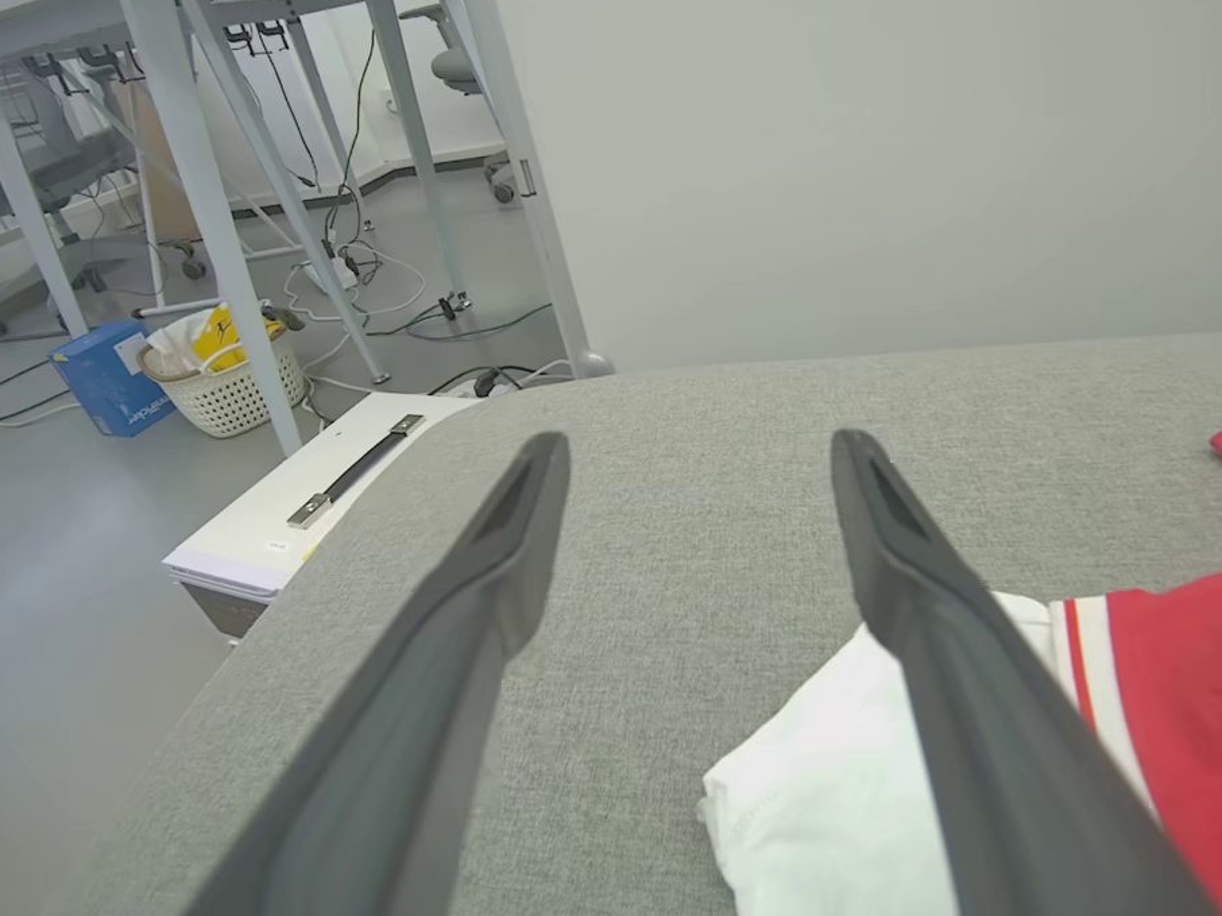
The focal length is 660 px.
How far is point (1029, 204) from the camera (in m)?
0.551
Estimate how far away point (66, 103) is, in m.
1.865
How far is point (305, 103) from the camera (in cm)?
232.5
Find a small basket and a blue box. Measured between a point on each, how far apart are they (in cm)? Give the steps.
Small basket: at (221, 401), depth ≈ 121.9 cm
Blue box: at (96, 360), depth ≈ 124.9 cm
Difference in the image plane ≈ 28.9 cm
Depth difference = 124.9 - 121.9 = 3.0 cm
Straight-line distance = √(difference in the image plane² + depth difference²) = √(28.9² + 3.0²) = 29.1 cm
